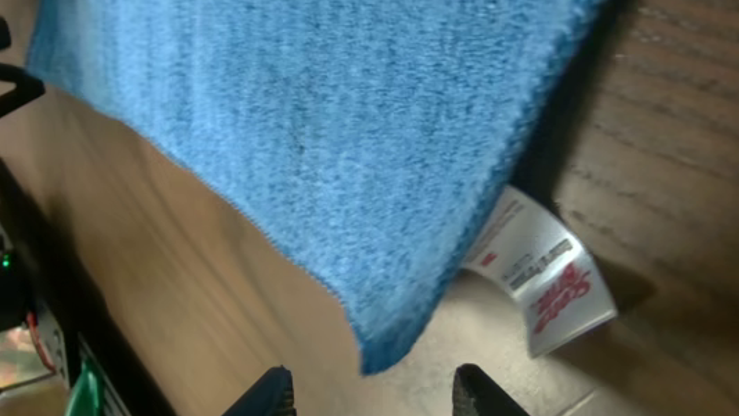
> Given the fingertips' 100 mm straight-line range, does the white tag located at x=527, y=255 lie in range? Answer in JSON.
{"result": true}
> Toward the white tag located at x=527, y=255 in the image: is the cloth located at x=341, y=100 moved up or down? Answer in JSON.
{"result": "down"}
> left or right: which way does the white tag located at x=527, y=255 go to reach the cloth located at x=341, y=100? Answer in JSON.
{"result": "left"}
